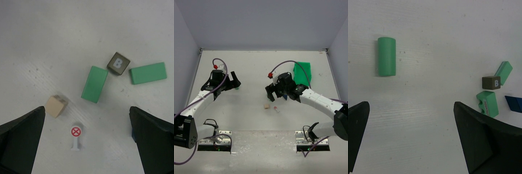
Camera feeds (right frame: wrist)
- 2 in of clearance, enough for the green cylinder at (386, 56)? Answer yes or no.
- Yes.
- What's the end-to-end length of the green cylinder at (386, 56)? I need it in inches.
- Roughly 2.3 in.
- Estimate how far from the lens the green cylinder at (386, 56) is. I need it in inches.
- Roughly 8.6 in.
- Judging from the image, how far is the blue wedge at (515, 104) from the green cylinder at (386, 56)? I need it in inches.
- Roughly 14.2 in.
